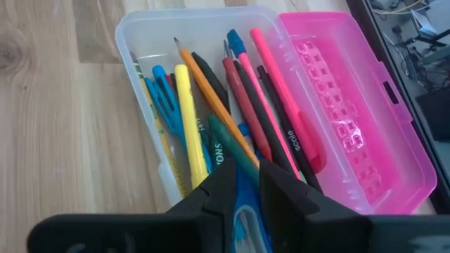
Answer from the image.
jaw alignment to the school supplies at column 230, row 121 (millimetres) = left 7 and up 4
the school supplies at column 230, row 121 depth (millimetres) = 159
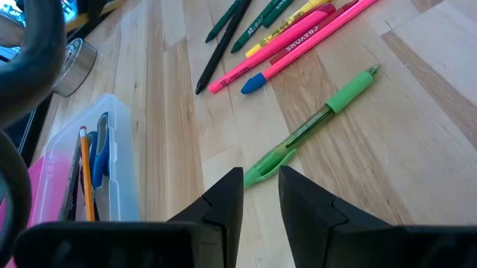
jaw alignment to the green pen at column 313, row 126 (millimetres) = right 43 and up 2
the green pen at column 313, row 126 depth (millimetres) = 175
